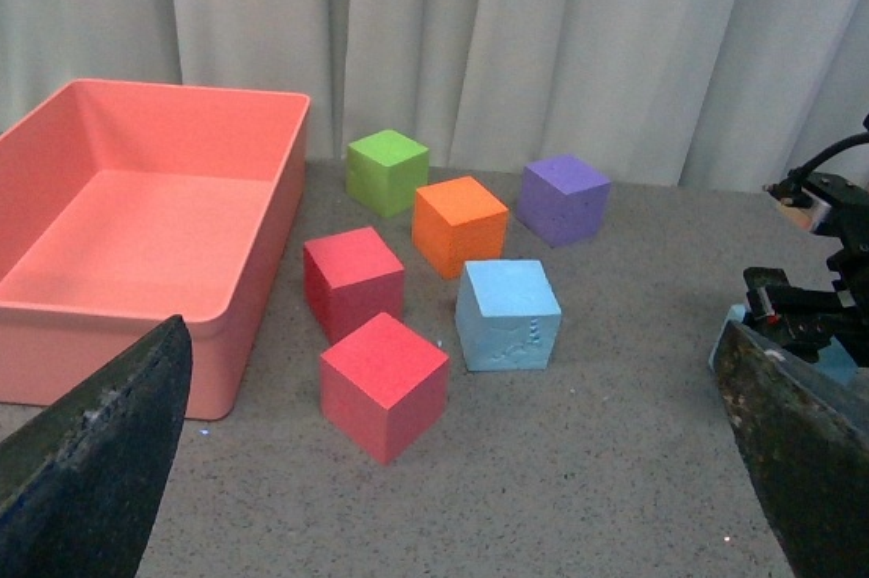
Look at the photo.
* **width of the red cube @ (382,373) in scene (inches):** 3.3
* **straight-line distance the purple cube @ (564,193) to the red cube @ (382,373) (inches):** 10.8
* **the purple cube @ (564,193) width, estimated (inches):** 3.2
